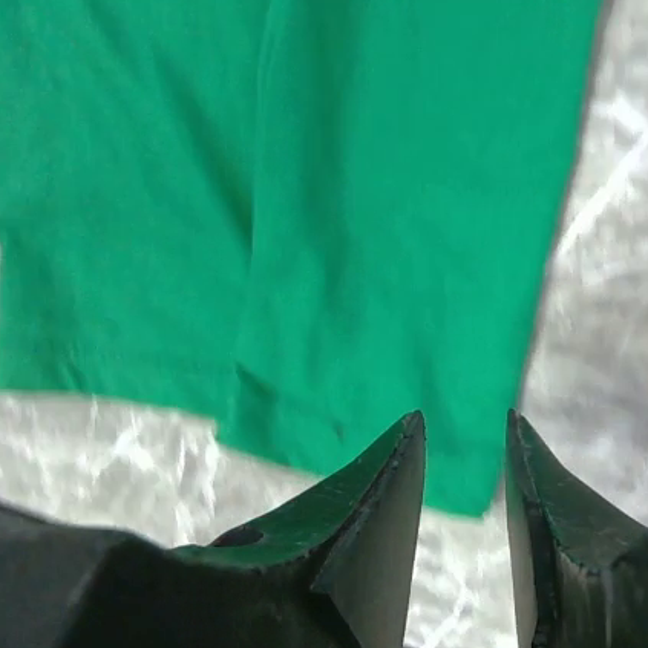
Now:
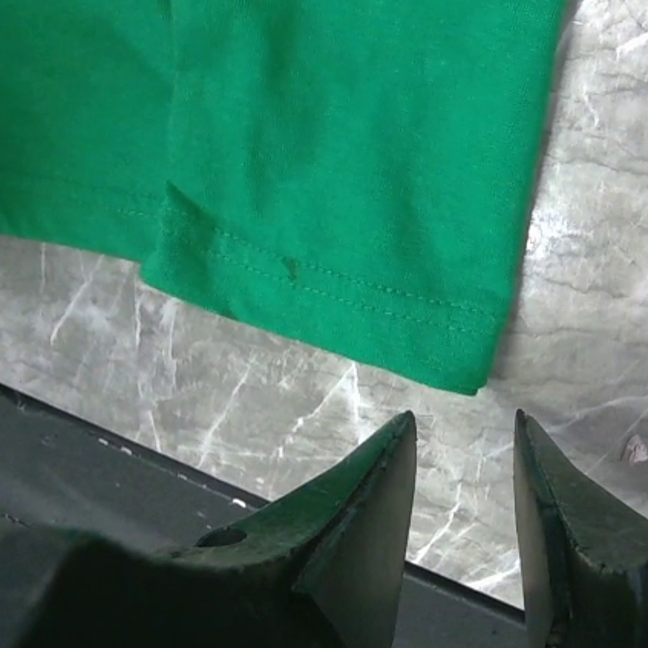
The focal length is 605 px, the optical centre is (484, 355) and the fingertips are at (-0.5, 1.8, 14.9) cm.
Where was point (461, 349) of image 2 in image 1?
[470, 484]
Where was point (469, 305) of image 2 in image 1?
[477, 453]
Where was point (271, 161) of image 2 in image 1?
[323, 351]
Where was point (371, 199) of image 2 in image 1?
[402, 379]
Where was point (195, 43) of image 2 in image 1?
[268, 268]
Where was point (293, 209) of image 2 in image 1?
[340, 385]
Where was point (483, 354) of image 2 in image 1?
[487, 487]
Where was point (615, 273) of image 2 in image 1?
[585, 428]
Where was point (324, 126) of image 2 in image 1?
[366, 327]
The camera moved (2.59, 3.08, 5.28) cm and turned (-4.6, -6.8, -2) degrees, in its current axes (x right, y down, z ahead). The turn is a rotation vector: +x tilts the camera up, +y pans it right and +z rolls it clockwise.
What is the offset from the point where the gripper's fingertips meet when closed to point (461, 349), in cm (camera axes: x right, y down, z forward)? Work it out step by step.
In image 1: (470, 484)
Lens distortion: small
Without the rotation = (470, 484) rotated by (4.6, 6.8, 2) degrees = (538, 435)
Shift in y = 435 − 349 = 86 px
Pixels from centre = 435 − 355 = 80 px
Depth = (focal length × move down − pixels from centre × move ahead) ÷ shift = (605 × 3.08 − 80 × 5.28) ÷ 86 = (1863.4 − 422.4) ÷ 86 = 1441 ÷ 86 = 16.8 cm
Right of the camera = (x − centre x) × depth ÷ focal length = (461 − 484) × 16.8 ÷ 605 = -0.6 cm
Down from the camera = (y − centre y) × depth ÷ focal length = (349 − 355) × 16.8 ÷ 605 = -0.2 cm
From the fingertips = (right, down, depth) − fingertips = (-0.6, -0.2, 16.8) − (-0.5, 1.8, 14.9) = (-0.1, -2.0, 1.9) cm
Between the fingers? no
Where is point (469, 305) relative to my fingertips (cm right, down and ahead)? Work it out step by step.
In image 1: (477, 453)
Lens distortion: small
Without the rotation = (477, 453) rotated by (4.6, 6.8, 2) degrees = (546, 405)
Shift in y = 405 − 305 = 100 px
Pixels from centre = 405 − 355 = 50 px
Depth = (focal length × move down − pixels from centre × move ahead) ÷ shift = (605 × 3.08 − 50 × 5.28) ÷ 100 = (1863.4 − 264) ÷ 100 = 1599.4 ÷ 100 = 16.0 cm
Right of the camera = (x − centre x) × depth ÷ focal length = (469 − 484) × 16.0 ÷ 605 = -0.4 cm
Down from the camera = (y − centre y) × depth ÷ focal length = (305 − 355) × 16.0 ÷ 605 = -1.3 cm
From the fingertips = (right, down, depth) − fingertips = (-0.4, -1.3, 16.0) − (-0.5, 1.8, 14.9) = (0.1, -3.1, 1.1) cm
Between the fingers? no
